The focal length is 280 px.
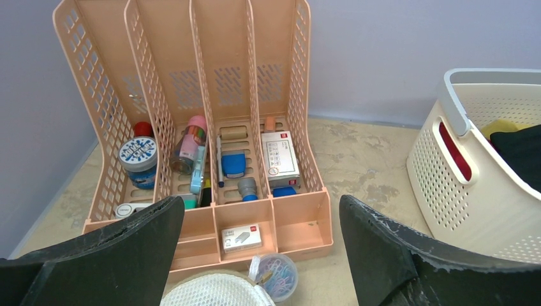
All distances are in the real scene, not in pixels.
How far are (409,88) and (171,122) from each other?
49.9 cm

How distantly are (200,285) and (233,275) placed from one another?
0.041 metres

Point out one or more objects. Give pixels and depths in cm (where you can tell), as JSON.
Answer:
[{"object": "organizer", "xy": [261, 203], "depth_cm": 38.2}, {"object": "round white mesh bag", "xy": [214, 290]}]

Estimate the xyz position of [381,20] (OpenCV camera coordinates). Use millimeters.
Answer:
(192, -242, 489)

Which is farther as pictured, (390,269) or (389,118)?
(389,118)

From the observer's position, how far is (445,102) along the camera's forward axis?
39.7 centimetres

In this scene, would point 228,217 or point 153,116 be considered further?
point 153,116

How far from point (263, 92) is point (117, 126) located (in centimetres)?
27.4

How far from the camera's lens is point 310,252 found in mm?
397

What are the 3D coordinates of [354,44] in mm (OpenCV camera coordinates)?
(154, -214, 524)

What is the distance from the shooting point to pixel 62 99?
507 mm

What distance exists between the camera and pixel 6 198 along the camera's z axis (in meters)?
0.416

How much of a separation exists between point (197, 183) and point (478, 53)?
0.566 metres

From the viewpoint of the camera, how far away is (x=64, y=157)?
1.688 feet

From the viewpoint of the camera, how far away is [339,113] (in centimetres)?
64.6

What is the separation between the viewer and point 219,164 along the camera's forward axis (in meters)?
0.506

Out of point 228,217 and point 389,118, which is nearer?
point 228,217

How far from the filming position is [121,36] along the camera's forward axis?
16.66 inches
